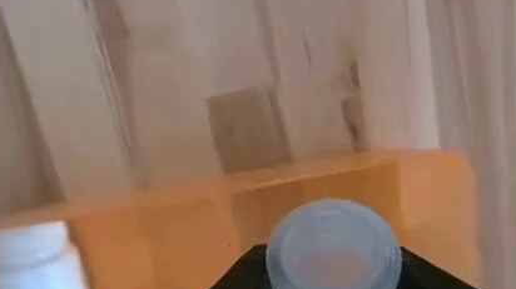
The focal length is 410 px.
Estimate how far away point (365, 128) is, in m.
0.24
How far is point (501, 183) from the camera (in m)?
0.25
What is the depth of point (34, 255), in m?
0.20
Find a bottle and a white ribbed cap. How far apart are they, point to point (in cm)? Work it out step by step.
Bottle: pixel (333, 255), depth ≈ 9.2 cm
White ribbed cap: pixel (19, 247), depth ≈ 19.8 cm
Difference in the image plane ≈ 14.7 cm
Depth difference = 19.8 - 9.2 = 10.6 cm
Total distance = sqrt(difference in the image plane^2 + depth difference^2) = sqrt(14.7^2 + 10.6^2) = 18.1 cm
